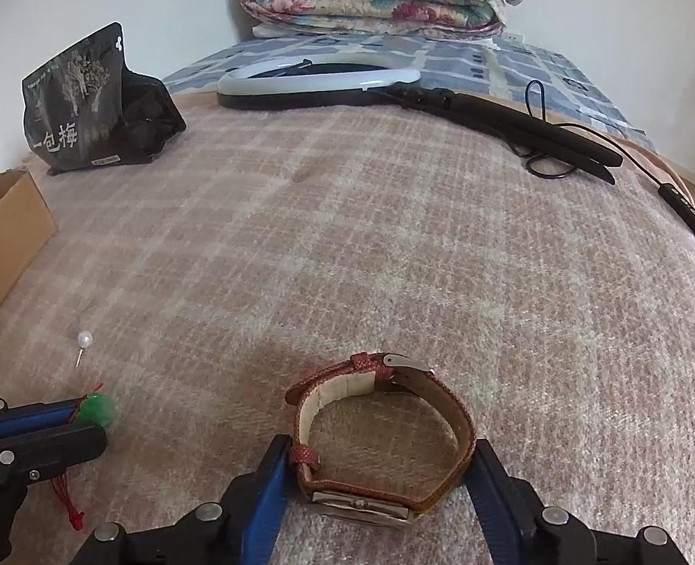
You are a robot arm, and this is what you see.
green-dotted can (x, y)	Not found.
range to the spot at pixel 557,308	0.156 metres.
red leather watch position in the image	382,440
